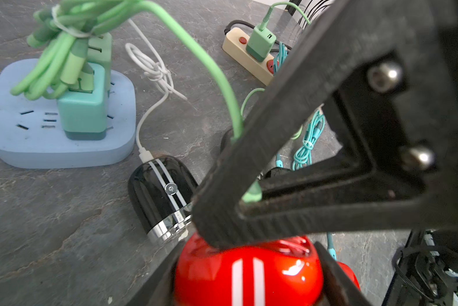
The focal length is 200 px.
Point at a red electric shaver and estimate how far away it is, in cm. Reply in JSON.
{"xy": [246, 273], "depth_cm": 5.9}
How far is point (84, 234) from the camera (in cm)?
15.6
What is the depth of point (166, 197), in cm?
16.9
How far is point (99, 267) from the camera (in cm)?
15.0
